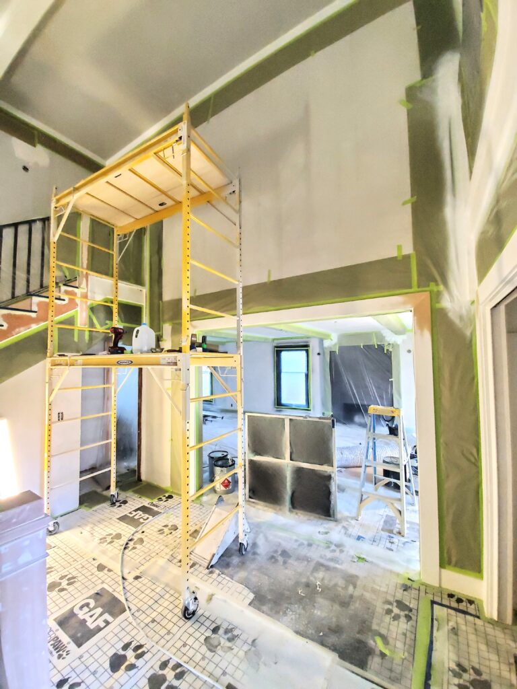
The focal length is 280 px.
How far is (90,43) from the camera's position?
2648 mm

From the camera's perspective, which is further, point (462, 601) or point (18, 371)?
point (18, 371)

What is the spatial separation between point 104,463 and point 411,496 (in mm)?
3874

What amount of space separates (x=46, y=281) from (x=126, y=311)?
87 centimetres

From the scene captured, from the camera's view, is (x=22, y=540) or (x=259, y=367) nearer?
(x=22, y=540)

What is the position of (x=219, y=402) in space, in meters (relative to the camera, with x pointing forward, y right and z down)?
(8.66, -1.22, 1.78)

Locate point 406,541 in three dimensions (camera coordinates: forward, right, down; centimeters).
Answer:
(233, 123, 165)

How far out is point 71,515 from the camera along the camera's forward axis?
9.32 feet

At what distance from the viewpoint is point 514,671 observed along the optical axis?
1371 millimetres

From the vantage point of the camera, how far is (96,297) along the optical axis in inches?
129

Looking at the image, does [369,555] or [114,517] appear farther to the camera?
[114,517]

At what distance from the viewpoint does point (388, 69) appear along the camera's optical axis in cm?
216

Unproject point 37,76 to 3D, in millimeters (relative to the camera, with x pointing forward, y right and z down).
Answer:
(2873, -2273, -2758)

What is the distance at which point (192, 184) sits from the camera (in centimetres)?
239

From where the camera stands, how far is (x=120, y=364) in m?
2.08

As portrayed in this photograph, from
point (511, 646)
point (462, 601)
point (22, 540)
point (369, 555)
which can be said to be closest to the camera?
point (22, 540)

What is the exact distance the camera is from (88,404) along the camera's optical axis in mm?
3777

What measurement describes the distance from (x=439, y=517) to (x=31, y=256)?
177 inches

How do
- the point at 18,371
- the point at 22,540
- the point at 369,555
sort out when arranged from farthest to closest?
the point at 18,371 > the point at 369,555 > the point at 22,540

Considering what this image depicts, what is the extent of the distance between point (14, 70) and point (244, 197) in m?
2.62

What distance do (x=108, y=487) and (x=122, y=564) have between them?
62.2 inches

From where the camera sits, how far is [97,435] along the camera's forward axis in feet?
12.5

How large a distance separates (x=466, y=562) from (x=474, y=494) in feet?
1.47
